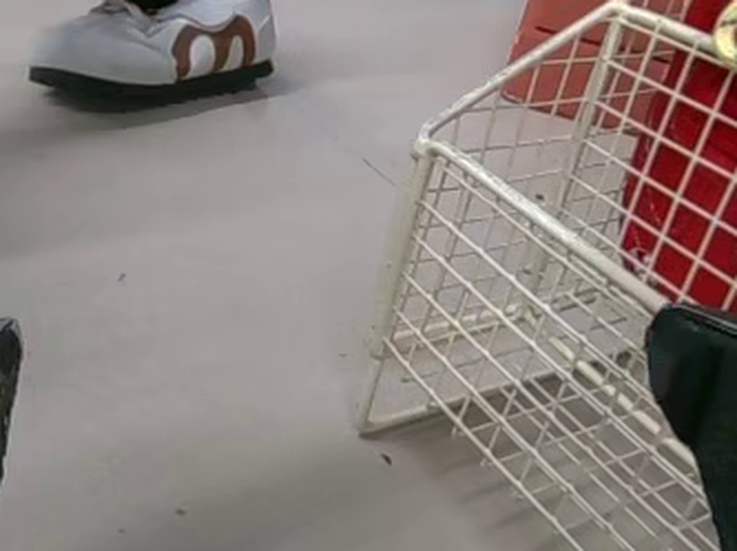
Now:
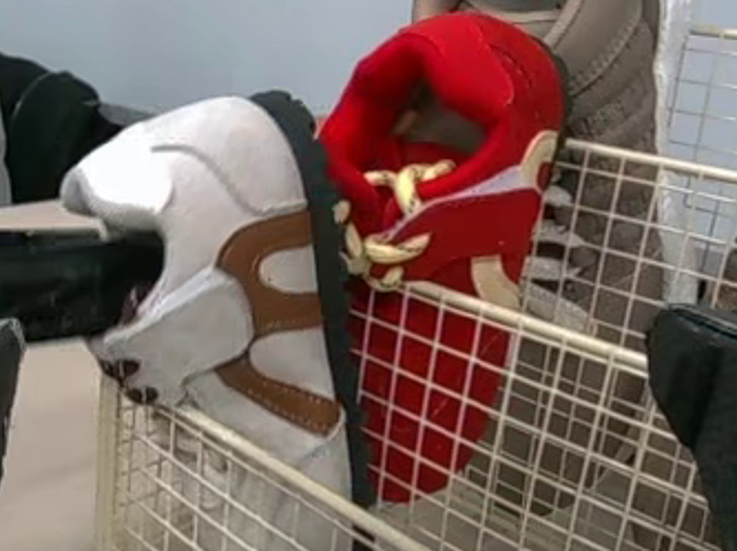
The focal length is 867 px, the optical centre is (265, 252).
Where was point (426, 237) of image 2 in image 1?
out of view
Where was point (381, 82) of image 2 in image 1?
out of view
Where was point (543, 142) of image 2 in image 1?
out of view
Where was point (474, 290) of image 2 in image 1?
out of view
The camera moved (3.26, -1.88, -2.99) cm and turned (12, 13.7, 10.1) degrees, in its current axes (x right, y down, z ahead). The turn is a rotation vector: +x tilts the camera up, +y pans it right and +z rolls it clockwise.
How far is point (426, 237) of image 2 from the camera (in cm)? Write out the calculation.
Match in image 1: out of view, so can't triangulate
Depth by eye ≈ 23.6 cm
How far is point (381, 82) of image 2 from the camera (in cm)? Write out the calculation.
Match in image 1: out of view, so can't triangulate
Depth by eye ≈ 24.9 cm
